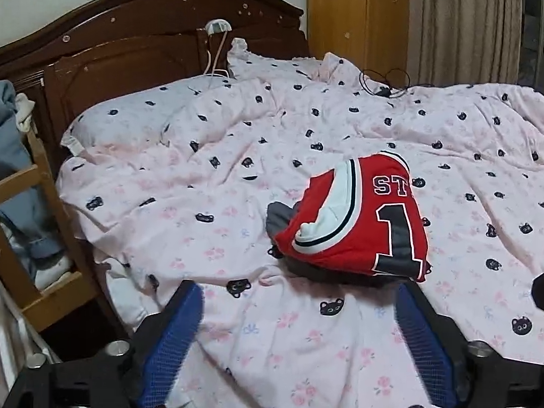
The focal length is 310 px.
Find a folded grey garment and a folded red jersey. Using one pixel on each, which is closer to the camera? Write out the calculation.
Folded grey garment: at (278, 217), depth ~ 43.6 cm
Folded red jersey: at (360, 217), depth ~ 34.7 cm
Compare the depths: 34.7 < 43.6
Closer: folded red jersey
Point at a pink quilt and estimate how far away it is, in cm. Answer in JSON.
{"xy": [522, 176], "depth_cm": 65.4}
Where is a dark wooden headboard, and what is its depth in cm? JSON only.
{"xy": [143, 30], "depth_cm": 98.6}
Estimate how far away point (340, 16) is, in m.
1.53
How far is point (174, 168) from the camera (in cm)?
56.2
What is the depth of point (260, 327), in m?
0.30
